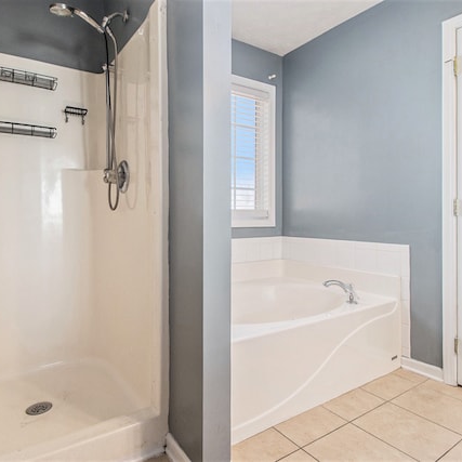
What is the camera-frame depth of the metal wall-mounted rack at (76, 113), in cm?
207.2
